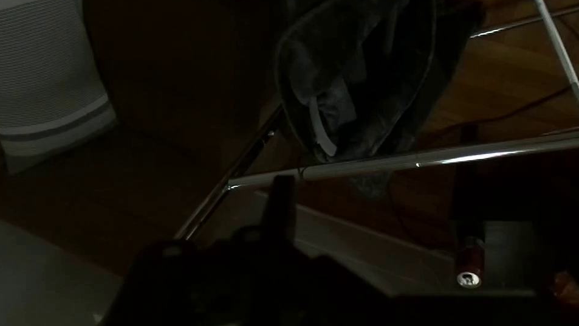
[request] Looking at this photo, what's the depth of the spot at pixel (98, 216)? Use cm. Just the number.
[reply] 125.9
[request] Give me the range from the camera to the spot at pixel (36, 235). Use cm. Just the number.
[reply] 136.7
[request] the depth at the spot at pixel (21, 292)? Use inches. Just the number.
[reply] 60.0
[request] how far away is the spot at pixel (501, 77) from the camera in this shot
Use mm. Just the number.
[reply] 1240
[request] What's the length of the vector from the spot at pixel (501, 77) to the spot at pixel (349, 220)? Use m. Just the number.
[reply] 0.864
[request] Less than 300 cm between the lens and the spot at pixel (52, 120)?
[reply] Yes.
